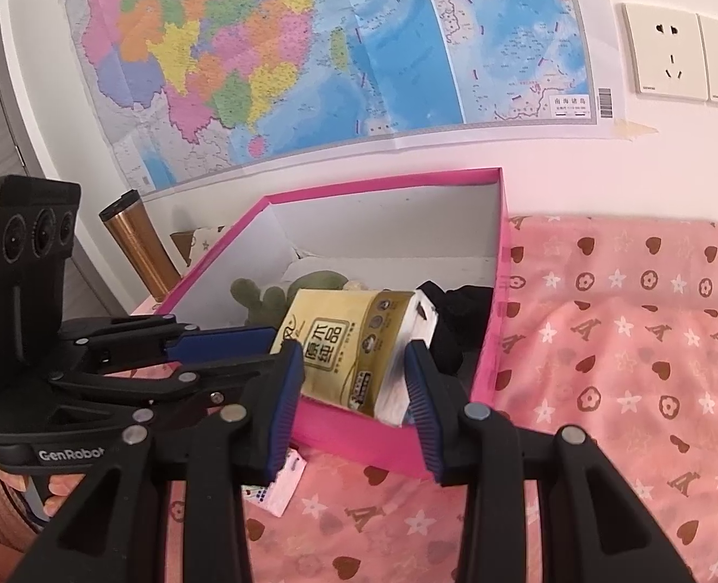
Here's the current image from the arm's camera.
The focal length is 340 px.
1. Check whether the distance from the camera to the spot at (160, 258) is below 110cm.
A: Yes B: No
A
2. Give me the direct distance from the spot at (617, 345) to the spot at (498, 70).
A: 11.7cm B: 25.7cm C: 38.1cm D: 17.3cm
B
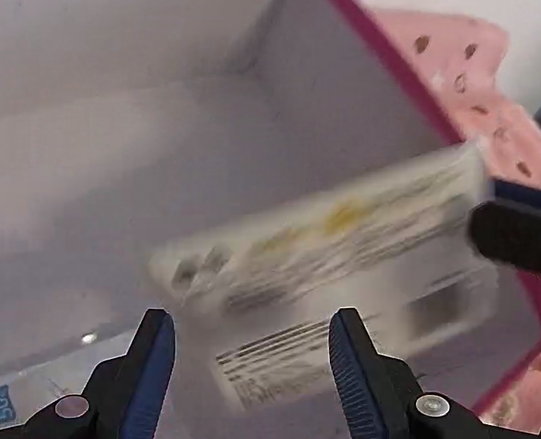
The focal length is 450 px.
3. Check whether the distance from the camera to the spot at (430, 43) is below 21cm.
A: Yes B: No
B
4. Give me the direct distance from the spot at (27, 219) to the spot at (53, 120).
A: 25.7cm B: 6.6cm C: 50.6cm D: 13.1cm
B
